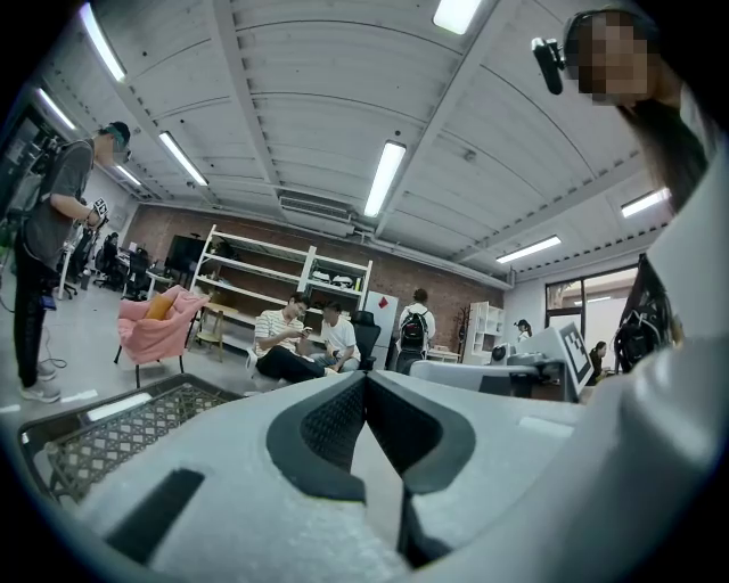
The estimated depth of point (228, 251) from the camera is 2.67 m.
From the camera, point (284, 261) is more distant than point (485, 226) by 0.76 m.
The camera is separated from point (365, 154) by 1.80 m.
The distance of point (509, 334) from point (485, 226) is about 3.15 m.
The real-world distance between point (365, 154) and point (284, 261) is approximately 2.47 m.
